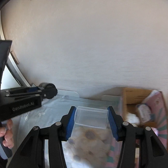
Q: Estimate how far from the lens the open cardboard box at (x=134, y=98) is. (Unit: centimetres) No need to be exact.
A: 22 centimetres
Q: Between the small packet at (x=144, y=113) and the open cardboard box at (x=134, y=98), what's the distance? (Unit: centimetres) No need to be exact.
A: 7 centimetres
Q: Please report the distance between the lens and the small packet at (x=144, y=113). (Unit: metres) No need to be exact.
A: 0.19 metres
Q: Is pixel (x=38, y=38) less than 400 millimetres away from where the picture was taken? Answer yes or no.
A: yes
